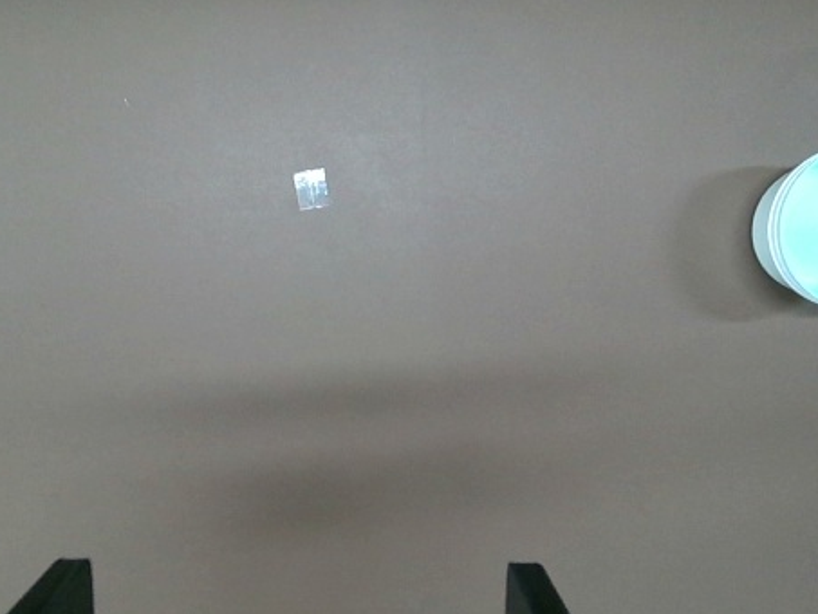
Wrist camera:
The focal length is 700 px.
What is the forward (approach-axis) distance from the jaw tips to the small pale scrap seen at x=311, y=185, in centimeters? Roughly 40.1 centimeters
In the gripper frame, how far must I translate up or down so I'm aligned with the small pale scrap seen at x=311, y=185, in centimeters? Up by 12.7 centimeters
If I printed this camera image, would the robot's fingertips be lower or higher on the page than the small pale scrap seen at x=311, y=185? Lower
